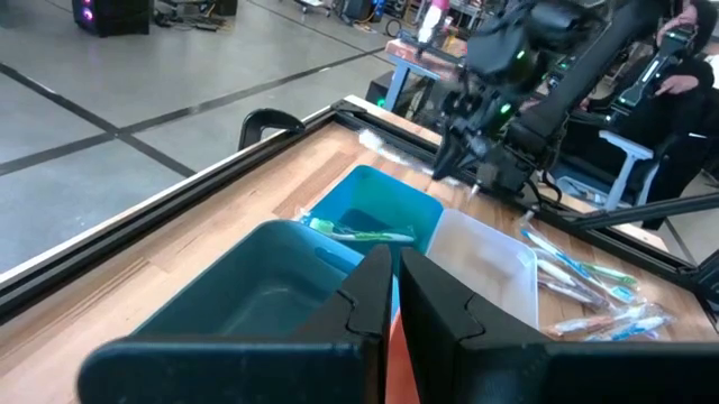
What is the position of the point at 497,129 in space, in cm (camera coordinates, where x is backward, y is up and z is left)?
(-48.2, 10.1, -18.0)

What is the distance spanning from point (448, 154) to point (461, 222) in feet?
0.357

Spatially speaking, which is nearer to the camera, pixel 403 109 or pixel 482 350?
pixel 482 350

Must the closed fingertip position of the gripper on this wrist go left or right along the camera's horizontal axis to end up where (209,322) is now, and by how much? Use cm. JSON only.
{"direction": "left", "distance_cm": 13.3}

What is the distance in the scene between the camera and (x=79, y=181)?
1600 millimetres

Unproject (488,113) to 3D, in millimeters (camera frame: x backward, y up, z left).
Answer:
(-473, 119, -165)

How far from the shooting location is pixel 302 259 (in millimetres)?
352

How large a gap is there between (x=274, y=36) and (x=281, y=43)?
21.9cm

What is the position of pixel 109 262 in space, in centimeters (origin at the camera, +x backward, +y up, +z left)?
(-34.0, -5.4, 23.8)

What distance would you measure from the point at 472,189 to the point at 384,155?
0.179m

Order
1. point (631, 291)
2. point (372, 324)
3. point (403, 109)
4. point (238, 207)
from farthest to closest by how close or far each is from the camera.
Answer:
point (403, 109)
point (631, 291)
point (238, 207)
point (372, 324)

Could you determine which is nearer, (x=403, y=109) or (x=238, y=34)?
(x=403, y=109)

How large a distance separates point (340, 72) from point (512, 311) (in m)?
3.873

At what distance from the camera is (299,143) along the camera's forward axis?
0.629 metres

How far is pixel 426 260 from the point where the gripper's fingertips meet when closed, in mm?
18

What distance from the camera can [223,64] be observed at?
3185 millimetres

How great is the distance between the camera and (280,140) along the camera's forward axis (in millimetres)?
589

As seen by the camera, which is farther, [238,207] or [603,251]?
[603,251]

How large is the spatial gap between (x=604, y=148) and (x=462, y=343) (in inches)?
87.46

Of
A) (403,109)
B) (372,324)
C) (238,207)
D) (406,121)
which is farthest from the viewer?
(403,109)

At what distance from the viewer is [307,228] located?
13.42 inches

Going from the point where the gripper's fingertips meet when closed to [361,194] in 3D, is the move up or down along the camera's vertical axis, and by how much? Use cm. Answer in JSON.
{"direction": "up", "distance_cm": 3.4}

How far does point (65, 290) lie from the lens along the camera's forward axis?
0.307 metres

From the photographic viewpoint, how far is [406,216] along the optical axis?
1.664ft

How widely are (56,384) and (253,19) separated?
204.73 inches

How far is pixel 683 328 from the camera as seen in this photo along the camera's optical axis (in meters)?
0.543

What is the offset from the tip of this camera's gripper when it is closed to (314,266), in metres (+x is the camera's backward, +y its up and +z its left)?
(-0.242, -0.040, 0.056)
